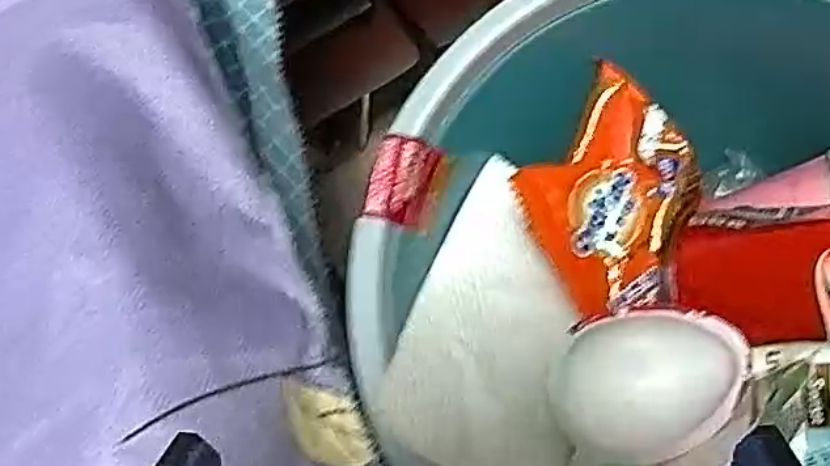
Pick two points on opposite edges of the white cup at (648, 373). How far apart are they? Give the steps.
True span: about 5.2 cm
Edges: (629, 314), (677, 458)
Apparent span = sqrt((677 - 629)^2 + (458 - 314)^2) = 152 px
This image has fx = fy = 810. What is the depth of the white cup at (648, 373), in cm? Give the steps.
Distance from the camera = focal length * true span / apparent span = 810 * 5.2 / 152 = 27.7 cm
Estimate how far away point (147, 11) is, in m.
0.28
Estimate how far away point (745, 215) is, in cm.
28.6
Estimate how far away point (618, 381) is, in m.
0.26
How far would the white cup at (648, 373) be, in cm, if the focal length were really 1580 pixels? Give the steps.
Distance from the camera = focal length * true span / apparent span = 1580 * 5.2 / 152 = 54.1 cm
